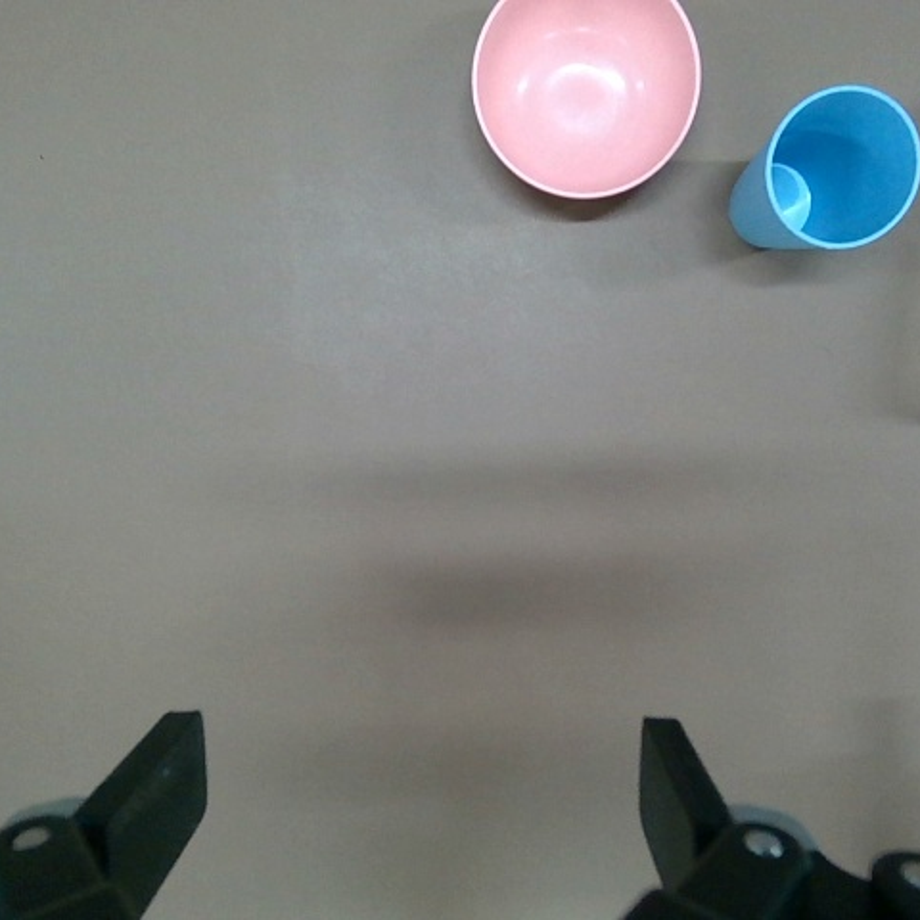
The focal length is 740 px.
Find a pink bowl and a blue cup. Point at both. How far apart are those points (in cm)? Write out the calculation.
Pink bowl: pixel (585, 85), depth ≈ 47.3 cm
Blue cup: pixel (832, 181), depth ≈ 46.3 cm
Gap across the image ≈ 16.7 cm
Depth gap = 47.3 − 46.3 = 1.0 cm
Total distance = √(gap across the image² + depth gap²) = √(16.7² + 1.0²) = 16.7 cm
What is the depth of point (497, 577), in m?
0.539
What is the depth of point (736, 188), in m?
0.477
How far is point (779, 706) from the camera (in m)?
0.553
